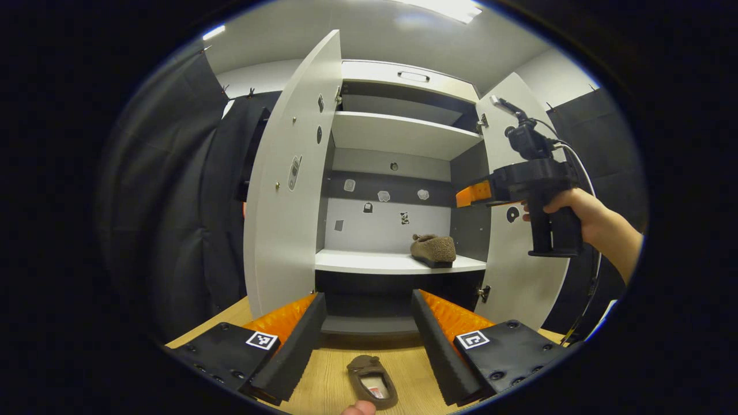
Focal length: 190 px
the spot at pixel [437, 100] distance to camera ... 527 millimetres
sensor-to-spot at pixel [210, 226] distance ... 744 millimetres
larger camera distance the spot at pixel [399, 102] or the spot at pixel [221, 126] ... the spot at pixel [221, 126]
the spot at pixel [337, 165] observed depth ... 703 millimetres
estimated depth of the spot at pixel [407, 290] ... 649 millimetres
the spot at pixel [365, 72] depth from viewpoint ... 472 millimetres
point-to-point distance the spot at pixel [399, 102]–the spot at pixel [437, 100] ... 148 millimetres
